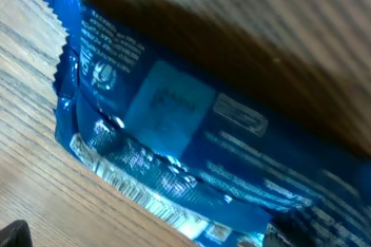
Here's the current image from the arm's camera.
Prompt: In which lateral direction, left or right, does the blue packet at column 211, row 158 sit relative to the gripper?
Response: right

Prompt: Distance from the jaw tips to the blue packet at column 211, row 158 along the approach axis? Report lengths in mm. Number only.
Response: 10

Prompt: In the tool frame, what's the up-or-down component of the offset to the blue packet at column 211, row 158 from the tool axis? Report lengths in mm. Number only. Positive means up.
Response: 20

